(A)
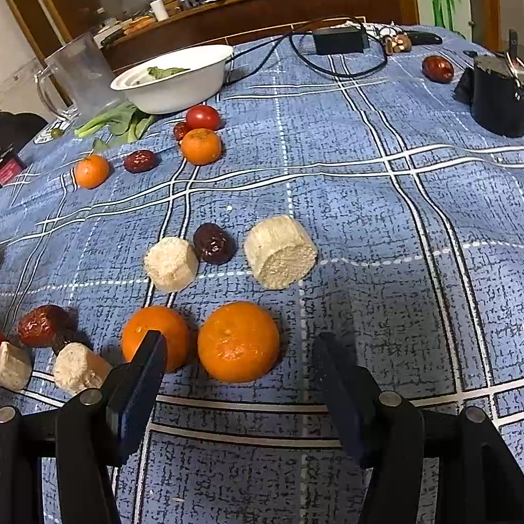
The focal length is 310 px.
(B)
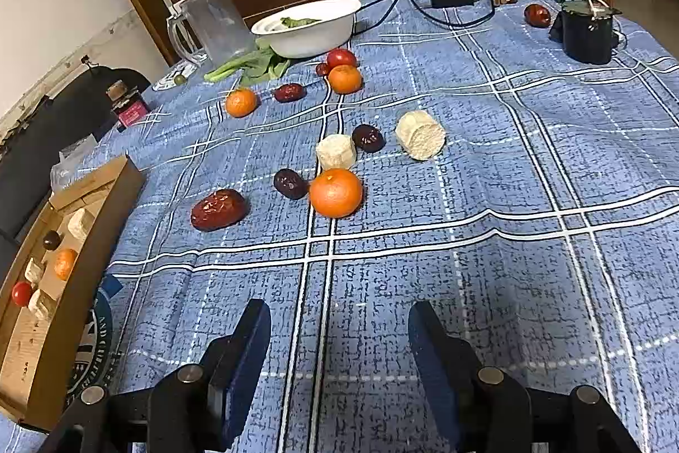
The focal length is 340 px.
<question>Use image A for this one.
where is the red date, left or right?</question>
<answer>left</answer>
